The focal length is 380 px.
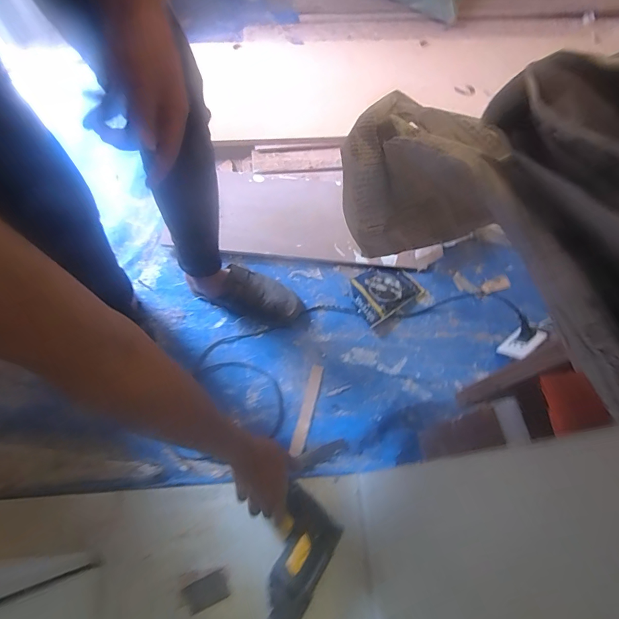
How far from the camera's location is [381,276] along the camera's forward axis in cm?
98.5

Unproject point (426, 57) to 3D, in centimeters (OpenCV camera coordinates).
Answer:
(41.6, -89.5, 134.6)

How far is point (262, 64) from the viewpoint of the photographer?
134.5cm

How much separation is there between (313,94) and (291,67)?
0.395 feet

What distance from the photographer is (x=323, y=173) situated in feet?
3.58

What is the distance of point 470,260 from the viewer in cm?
102.5

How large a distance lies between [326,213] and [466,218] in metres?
0.75

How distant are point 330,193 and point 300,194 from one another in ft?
0.28

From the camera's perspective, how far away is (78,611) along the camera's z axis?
1.891 feet

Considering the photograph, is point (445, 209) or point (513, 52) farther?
point (513, 52)

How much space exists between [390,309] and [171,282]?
0.56m

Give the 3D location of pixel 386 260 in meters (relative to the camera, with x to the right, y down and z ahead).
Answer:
(0.202, -0.128, 0.998)

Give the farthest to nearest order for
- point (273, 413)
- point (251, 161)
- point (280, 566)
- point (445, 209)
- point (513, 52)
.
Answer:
point (513, 52) > point (251, 161) > point (273, 413) > point (280, 566) > point (445, 209)

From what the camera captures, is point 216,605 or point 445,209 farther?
point 216,605

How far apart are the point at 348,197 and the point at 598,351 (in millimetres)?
261

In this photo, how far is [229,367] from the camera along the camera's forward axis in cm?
87.7

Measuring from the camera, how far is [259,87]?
4.443 feet

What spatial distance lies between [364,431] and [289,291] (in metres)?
0.37

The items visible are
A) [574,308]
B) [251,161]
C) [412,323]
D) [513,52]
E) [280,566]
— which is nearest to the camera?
[574,308]

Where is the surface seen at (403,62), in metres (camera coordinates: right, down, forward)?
(0.336, -0.880, 1.352)

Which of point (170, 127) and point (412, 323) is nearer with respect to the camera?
point (170, 127)

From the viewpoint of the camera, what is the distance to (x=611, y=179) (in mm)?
163

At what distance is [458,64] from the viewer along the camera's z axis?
132.9 cm
